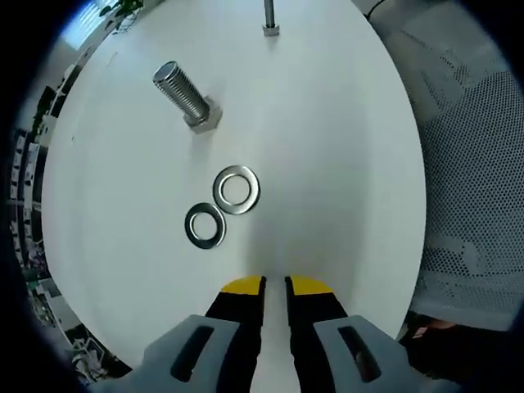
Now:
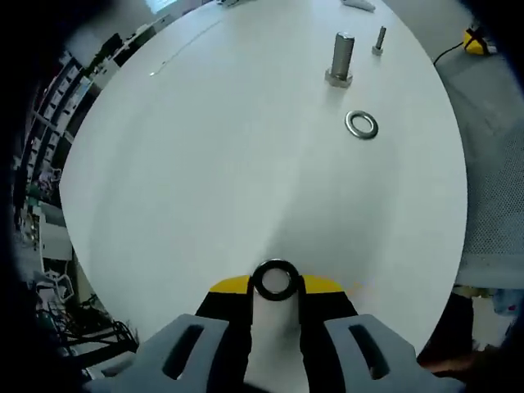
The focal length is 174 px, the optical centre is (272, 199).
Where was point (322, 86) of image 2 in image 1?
[192, 132]
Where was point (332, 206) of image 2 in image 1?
hidden
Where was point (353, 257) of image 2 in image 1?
[269, 326]
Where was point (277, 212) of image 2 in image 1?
[190, 301]
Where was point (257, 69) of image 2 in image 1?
[132, 131]
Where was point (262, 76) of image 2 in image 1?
[136, 142]
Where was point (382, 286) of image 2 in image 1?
hidden
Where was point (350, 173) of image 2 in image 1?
[240, 255]
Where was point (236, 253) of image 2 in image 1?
hidden
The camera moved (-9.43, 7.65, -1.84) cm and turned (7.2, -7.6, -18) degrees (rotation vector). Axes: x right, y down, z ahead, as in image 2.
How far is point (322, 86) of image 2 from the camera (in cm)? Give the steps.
Same point in image 1: (192, 132)
Lens distortion: too large to triangulate
Estimated depth: about 17.1 cm
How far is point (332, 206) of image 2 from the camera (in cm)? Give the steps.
Same point in image 1: hidden, so can't triangulate
Estimated depth: about 14.4 cm
